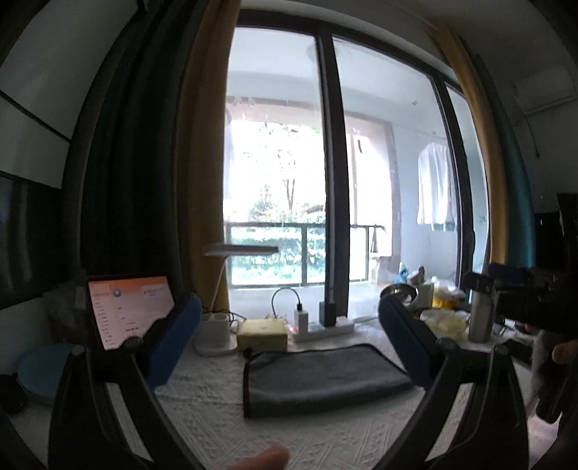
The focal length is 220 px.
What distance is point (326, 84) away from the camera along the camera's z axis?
0.770m

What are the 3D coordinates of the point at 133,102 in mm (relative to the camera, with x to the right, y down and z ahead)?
(-448, -382, 440)

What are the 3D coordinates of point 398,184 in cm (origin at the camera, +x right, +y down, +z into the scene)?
(49.4, -22.6, 90.2)

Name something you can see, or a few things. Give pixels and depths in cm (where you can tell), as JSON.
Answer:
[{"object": "yellow box", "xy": [263, 332], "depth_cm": 48.3}, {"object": "dark grey towel", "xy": [321, 378], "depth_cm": 35.4}, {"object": "blue dish", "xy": [38, 366]}, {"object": "white textured tablecloth", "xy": [201, 410], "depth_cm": 24.8}, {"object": "white desk lamp", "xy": [216, 337], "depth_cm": 48.1}]

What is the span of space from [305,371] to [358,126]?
903mm

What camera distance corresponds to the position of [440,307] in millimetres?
604

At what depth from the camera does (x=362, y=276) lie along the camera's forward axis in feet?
2.807

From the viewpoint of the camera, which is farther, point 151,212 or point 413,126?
point 413,126

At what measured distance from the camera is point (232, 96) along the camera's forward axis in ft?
2.266

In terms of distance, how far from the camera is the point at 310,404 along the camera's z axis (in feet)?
0.877

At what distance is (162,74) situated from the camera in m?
0.447

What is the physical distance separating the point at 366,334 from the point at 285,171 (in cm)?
59.1

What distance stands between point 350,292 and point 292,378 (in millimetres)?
536

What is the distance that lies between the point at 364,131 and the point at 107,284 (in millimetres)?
1035

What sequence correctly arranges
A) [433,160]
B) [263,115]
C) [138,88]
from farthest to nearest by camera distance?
[433,160]
[263,115]
[138,88]

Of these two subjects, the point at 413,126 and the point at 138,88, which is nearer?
the point at 138,88

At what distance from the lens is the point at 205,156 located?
1.787 ft

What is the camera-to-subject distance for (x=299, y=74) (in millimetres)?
768
